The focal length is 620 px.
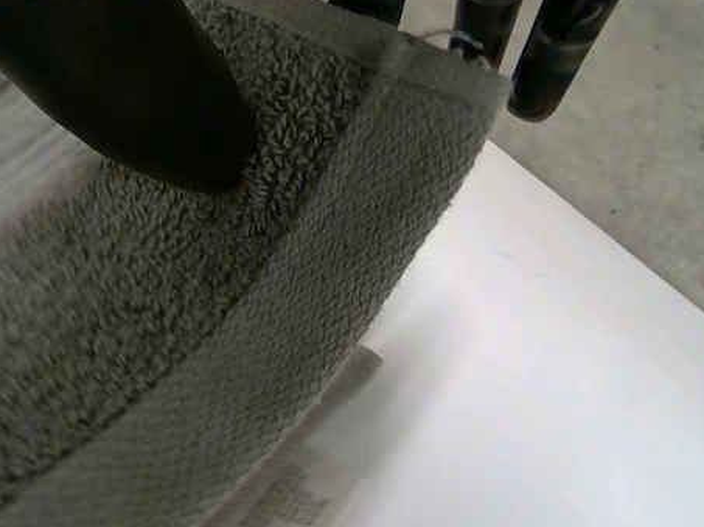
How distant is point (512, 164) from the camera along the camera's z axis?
0.55 metres

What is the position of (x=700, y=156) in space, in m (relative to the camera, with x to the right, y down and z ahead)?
(0.277, -0.086, 0.514)

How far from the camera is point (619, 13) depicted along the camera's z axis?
508mm

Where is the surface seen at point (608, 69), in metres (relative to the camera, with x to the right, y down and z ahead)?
(0.211, -0.161, 0.524)

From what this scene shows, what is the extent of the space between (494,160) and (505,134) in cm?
5.1

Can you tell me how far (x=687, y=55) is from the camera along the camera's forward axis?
49.6cm

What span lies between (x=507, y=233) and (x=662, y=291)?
6.49 inches

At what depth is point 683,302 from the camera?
1.733ft

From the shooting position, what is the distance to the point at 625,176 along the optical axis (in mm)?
543

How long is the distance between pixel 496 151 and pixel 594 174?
0.09 m

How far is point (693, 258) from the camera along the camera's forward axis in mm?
538

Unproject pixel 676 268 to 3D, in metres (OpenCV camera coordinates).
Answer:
(0.275, 0.004, 0.546)

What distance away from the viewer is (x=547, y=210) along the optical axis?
0.52 m

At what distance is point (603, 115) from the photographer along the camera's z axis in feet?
1.76

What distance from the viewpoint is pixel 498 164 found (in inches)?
21.20
